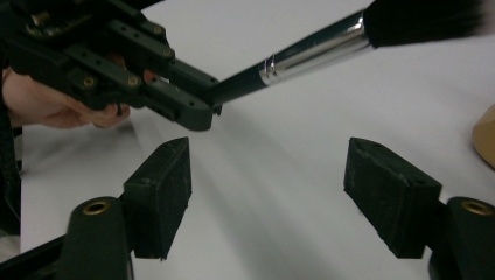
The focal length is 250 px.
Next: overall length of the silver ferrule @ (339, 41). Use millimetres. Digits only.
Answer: 43
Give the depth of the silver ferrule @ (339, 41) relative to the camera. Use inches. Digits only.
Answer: 3
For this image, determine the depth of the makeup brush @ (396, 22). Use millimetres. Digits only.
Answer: 69
